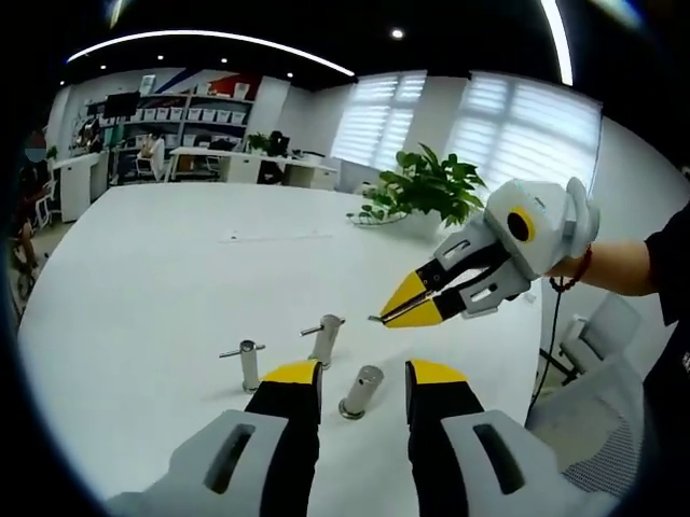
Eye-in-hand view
Question: Range to the surface at (326, 221), in m?
Answer: 0.711

Question: Which is nearer to us in this shot, the surface at (191, 134) or the surface at (369, 386)?
Answer: surface at (369, 386)

Question: Say which is more distant from the camera: the surface at (175, 267) or the surface at (181, 362).
Answer: surface at (175, 267)

Question: Okay, the surface at (189, 242) versus the surface at (442, 417): which one's closer to the camera?
Answer: surface at (442, 417)

Question: How far does the surface at (442, 417) sit from the surface at (326, 221), in m?
Answer: 0.688

Question: How far do you reckon the surface at (175, 267) is from the surface at (189, 242), in m?
Answer: 0.094

